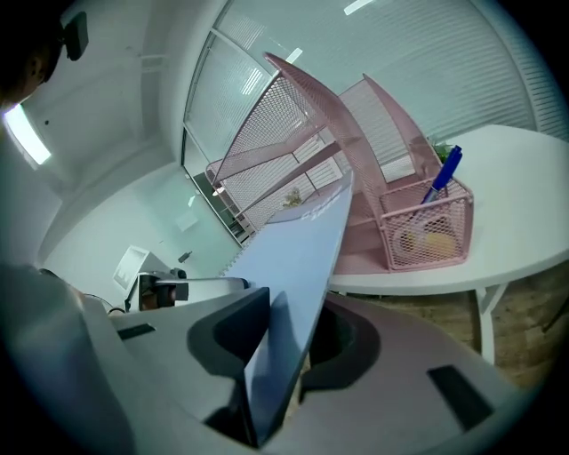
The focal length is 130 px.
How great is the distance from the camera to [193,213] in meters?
1.874

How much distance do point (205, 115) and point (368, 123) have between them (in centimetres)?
135.7

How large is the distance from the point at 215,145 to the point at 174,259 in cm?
162.5

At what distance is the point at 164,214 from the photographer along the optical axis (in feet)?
5.235

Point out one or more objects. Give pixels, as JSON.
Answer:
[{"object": "notebook", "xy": [306, 245]}, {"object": "organizer", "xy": [302, 123]}]

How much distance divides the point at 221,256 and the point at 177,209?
3.343ft

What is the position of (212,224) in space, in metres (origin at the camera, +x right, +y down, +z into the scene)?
(-1.170, 0.000, 2.034)

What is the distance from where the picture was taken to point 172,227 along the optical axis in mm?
1643

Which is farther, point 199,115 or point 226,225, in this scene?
point 226,225

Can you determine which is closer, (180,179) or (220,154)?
(220,154)

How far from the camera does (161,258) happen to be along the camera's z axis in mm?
1459

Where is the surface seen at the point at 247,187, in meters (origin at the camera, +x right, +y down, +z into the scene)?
(-0.343, -0.346, 1.193)

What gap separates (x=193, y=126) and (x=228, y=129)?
68.9 cm

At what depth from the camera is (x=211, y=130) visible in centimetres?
103.1

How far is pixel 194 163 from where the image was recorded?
2.042 metres

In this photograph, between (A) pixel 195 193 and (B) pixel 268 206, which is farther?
(A) pixel 195 193

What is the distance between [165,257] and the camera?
4.913ft

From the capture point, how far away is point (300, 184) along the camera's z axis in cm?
85.2
